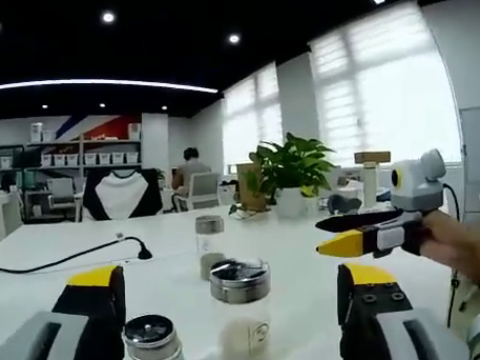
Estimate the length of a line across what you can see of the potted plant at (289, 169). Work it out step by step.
True size ≈ 33.0 cm
Opposite edges: (265, 195), (319, 140)
Size in the image = sqrt((319 - 265)^2 + (195 - 140)^2) = 77 px
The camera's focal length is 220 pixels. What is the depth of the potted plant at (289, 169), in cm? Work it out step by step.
Distance = focal length * true size / size in the image = 220 * 33.0 / 77 = 94.3 cm
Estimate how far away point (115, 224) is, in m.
0.872
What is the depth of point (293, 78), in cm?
286.7
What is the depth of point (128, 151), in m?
4.708
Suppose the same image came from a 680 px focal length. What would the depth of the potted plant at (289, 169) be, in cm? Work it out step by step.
Distance = focal length * true size / size in the image = 680 * 33.0 / 77 = 291.4 cm
